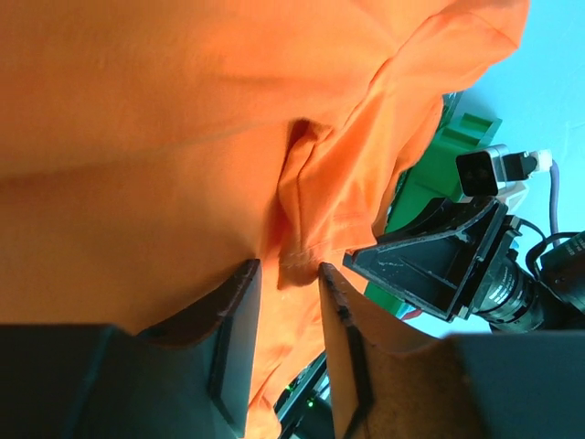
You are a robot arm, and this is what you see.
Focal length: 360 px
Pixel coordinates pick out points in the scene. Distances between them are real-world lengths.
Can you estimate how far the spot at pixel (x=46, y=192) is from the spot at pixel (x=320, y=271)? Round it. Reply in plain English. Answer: ~4 inches
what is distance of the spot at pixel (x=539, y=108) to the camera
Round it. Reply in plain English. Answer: I'd say 20 inches.
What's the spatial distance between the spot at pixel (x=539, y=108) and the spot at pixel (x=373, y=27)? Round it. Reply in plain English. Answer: Roughly 21 inches.
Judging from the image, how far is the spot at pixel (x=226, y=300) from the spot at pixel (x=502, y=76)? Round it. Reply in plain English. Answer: Somewhere around 23 inches.
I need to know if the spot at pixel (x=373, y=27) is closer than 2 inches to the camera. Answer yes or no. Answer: no
